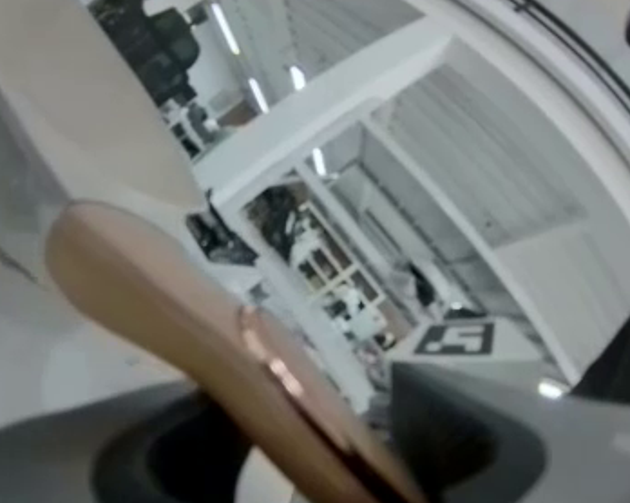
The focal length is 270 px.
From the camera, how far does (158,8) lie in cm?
264.2

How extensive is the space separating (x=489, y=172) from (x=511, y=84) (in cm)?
112.7

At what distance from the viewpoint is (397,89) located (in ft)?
4.545

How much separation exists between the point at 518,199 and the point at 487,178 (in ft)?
1.130

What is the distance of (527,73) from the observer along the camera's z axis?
1116 mm

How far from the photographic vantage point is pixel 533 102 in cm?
109.4

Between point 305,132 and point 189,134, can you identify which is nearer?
point 305,132

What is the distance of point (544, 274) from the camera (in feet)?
7.386

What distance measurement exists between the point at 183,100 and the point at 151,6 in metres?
2.380

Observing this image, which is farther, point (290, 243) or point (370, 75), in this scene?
point (290, 243)

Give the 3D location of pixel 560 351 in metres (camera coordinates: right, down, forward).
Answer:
(1.185, 0.511, 1.017)

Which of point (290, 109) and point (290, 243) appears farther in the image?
point (290, 243)

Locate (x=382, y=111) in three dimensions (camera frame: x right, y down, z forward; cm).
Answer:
(71.9, -148.8, 262.1)

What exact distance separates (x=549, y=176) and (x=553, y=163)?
47.0cm

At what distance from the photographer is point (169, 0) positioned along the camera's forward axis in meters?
2.633

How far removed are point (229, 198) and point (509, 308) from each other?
1.543 metres

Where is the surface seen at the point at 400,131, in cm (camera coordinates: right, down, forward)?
(99.3, -138.8, 287.9)

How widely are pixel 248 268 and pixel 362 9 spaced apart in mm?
2252

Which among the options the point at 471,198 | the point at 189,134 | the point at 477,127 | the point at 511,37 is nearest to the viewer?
the point at 511,37

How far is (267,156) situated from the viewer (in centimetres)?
120.2

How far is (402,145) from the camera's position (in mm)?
3064

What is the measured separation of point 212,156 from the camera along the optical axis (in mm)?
1216

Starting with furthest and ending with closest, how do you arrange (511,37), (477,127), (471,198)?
(471,198)
(477,127)
(511,37)
